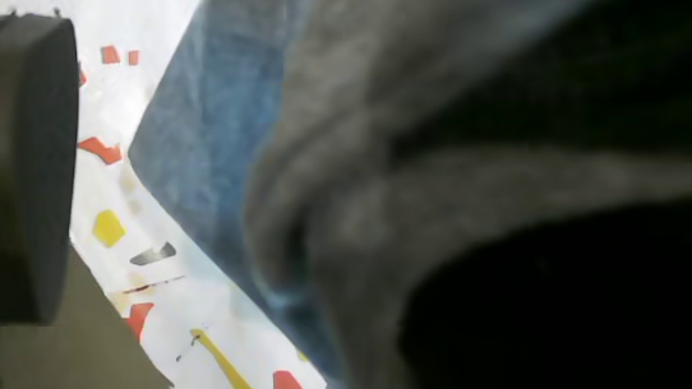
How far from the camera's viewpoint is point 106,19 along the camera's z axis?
0.223 metres

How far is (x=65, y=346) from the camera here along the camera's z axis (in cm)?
172.7

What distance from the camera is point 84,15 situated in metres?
0.230

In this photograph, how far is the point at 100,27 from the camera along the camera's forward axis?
22.7 cm

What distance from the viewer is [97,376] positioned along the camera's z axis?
166.8 centimetres

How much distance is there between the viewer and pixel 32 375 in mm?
1863
